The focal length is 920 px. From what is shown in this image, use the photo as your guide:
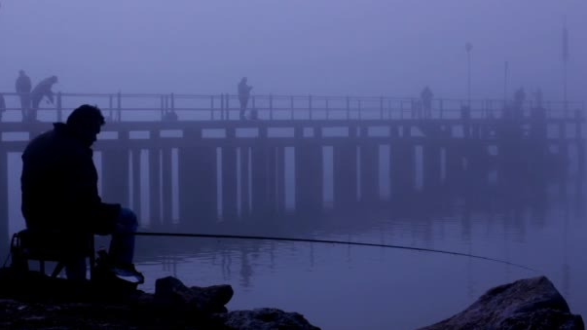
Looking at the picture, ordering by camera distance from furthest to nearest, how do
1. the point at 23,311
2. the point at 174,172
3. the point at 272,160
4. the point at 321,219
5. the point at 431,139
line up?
the point at 174,172 > the point at 431,139 > the point at 272,160 > the point at 321,219 > the point at 23,311

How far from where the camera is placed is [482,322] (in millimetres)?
3929

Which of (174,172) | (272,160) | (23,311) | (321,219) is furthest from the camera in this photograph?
(174,172)

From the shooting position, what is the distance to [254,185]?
2336cm

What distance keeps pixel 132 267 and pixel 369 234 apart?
40.7ft

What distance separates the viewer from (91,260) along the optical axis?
13.0 feet

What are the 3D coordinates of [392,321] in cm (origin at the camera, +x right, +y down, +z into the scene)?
(93, 146, 862)

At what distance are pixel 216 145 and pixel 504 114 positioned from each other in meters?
14.2

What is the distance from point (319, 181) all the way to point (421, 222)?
6.84 m

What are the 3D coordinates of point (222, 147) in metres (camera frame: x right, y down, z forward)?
(-1.69, -0.42, 21.97)

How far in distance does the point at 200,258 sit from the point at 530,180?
20.4 meters

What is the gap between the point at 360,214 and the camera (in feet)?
66.1

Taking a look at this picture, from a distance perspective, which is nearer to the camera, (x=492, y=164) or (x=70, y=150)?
(x=70, y=150)

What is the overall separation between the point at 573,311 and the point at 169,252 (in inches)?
241

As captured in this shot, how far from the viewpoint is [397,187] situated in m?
27.2

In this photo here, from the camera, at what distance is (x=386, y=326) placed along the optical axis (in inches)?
334

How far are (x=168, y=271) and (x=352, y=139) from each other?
15.3 metres

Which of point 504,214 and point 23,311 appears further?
point 504,214

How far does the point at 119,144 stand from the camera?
19.3 m

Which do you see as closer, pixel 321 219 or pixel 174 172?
pixel 321 219

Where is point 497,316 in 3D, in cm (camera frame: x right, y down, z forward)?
(84, 62, 380)

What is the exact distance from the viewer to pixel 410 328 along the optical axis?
8.41 meters

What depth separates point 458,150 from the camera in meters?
30.0
